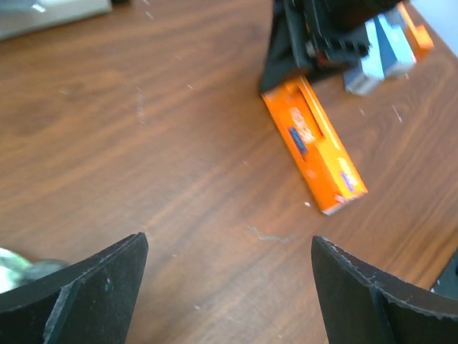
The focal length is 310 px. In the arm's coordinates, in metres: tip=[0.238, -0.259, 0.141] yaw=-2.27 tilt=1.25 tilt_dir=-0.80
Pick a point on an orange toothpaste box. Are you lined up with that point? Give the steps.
Orange toothpaste box: at (313, 141)
Spot straight below the gripper: (188, 275)
Gap right in the image ≈ 0.114 m
Gap up in the image ≈ 0.135 m
Image right, in the arm's axes = (cos(yaw), sin(yaw)) = (cos(-2.27), sin(-2.27)) = (-0.644, -0.765)
Image up, in the arm's axes = (-sin(yaw), cos(yaw)) = (0.765, -0.644)
Move = gap right × image right + gap up × image up = 0.114 × (-0.644, -0.765) + 0.135 × (0.765, -0.644) = (0.030, -0.174) m
Target = tip + move = (0.238, -0.259) + (0.030, -0.174) = (0.268, -0.433) m
Length of the move = √(0.030² + (-0.174)²) = 0.177 m
Lined up (within 0.02 m)? 0.177 ≥ 0.02, so no
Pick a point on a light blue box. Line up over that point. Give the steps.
Light blue box: at (362, 79)
Spot straight below the gripper: (188, 275)
Gap right in the image ≈ 0.195 m
Gap up in the image ≈ 0.241 m
Image right, in the arm's axes = (cos(yaw), sin(yaw)) = (cos(-2.27), sin(-2.27)) = (-0.644, -0.765)
Image up, in the arm's axes = (-sin(yaw), cos(yaw)) = (0.765, -0.644)
Move = gap right × image right + gap up × image up = 0.195 × (-0.644, -0.765) + 0.241 × (0.765, -0.644) = (0.059, -0.304) m
Target = tip + move = (0.238, -0.259) + (0.059, -0.304) = (0.297, -0.563) m
Length of the move = √(0.059² + (-0.304)²) = 0.310 m
Lined up before the move (within 0.02 m)? 0.310 ≥ 0.02, so no
